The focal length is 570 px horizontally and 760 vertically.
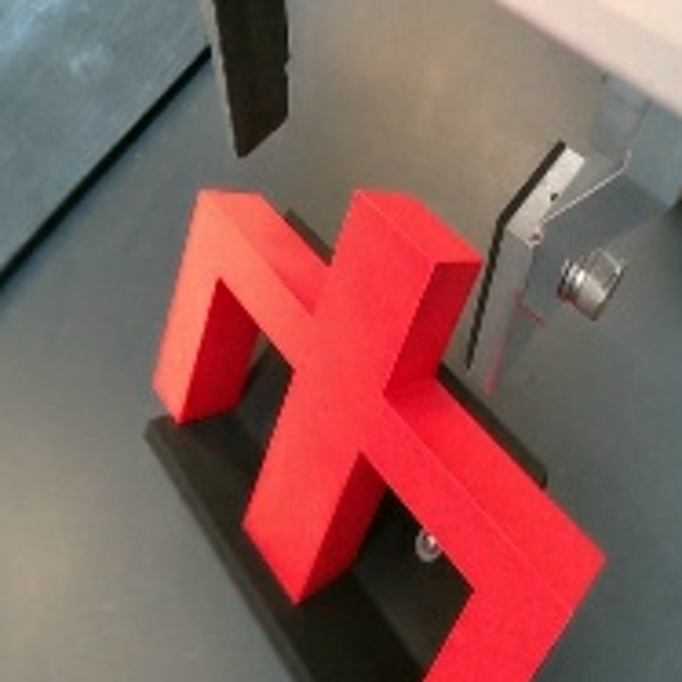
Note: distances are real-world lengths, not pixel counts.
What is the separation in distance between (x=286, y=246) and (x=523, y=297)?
10.7 centimetres

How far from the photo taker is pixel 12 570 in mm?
253

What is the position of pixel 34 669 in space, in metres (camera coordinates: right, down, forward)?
(-0.129, 0.104, 0.235)

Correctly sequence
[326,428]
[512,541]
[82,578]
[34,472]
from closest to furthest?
[512,541], [326,428], [82,578], [34,472]

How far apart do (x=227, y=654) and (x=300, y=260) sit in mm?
118

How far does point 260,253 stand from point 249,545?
3.01 inches

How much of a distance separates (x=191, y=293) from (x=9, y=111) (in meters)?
0.172

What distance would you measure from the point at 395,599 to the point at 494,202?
0.140m

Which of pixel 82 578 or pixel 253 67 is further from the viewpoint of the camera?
pixel 82 578

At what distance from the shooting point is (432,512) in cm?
15.4

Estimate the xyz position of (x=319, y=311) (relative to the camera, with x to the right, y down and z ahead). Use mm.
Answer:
(-7, -7, 174)

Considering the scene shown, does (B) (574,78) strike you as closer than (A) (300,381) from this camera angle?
No

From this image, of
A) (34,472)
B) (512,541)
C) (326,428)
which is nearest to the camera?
(512,541)

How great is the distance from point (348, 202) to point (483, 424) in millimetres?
130

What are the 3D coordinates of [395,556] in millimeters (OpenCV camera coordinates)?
(20, 60, 211)

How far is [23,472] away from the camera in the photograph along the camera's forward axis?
0.887 feet

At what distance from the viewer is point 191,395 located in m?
0.222

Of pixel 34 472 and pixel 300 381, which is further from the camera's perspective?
pixel 34 472

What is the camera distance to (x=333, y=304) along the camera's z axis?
17.0 centimetres

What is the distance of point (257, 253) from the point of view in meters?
0.190

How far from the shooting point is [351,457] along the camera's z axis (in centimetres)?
17.0

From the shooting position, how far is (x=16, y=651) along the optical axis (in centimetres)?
24.0

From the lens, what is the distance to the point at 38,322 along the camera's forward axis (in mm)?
300
